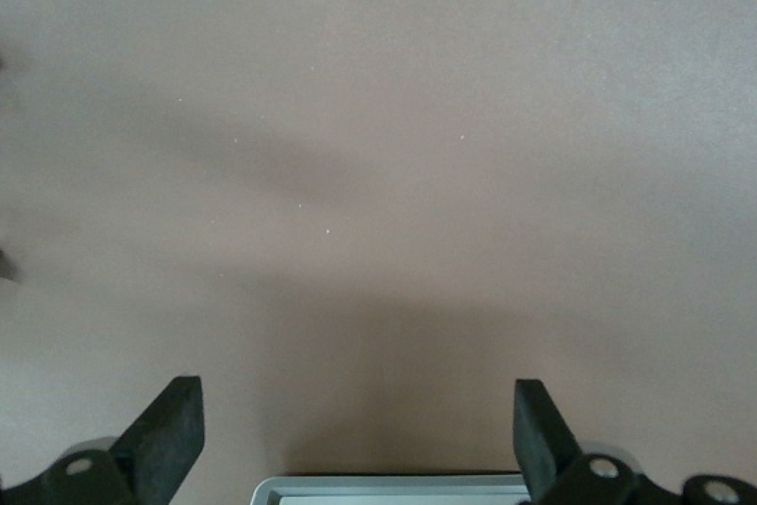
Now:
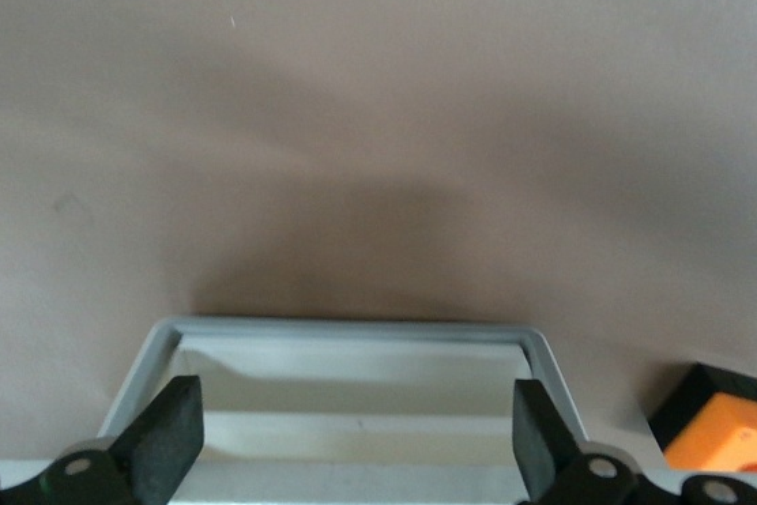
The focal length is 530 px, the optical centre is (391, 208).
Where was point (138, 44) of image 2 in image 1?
[248, 256]
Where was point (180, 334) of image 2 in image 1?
[279, 496]
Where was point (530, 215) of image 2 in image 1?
[583, 375]
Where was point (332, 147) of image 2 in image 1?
[407, 327]
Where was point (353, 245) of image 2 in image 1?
[427, 407]
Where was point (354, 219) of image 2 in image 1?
[427, 385]
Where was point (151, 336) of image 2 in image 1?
[252, 499]
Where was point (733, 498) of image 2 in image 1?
on the gripper
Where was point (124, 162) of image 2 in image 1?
[232, 347]
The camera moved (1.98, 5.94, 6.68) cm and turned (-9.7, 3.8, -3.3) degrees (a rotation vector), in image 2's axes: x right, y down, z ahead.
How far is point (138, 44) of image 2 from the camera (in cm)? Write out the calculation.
Same point in image 1: (248, 256)
Lens distortion: small
Without the rotation = (248, 256) rotated by (9.7, -3.8, 3.3) degrees = (209, 157)
Shift in y = 157 - 44 = 113 px
Pixels from centre = 157 - 208 = -51 px
Depth = (focal length · move down - pixels from centre · move ahead) / shift = (530 · 5.94 - (-51) · 6.68) / 113 = (3148.2 - (-340.68)) / 113 = 3488.88 / 113 = 30.9 cm
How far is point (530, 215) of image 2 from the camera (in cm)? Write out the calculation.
Same point in image 1: (583, 375)
Lens distortion: small
Without the rotation = (583, 375) rotated by (9.7, -3.8, 3.3) degrees = (531, 287)
Shift in y = 287 - 215 = 72 px
Pixels from centre = 287 - 208 = 79 px
Depth = (focal length · move down - pixels from centre · move ahead) / shift = (530 · 5.94 - 79 · 6.68) / 72 = (3148.2 - 527.72) / 72 = 2620.48 / 72 = 36.4 cm
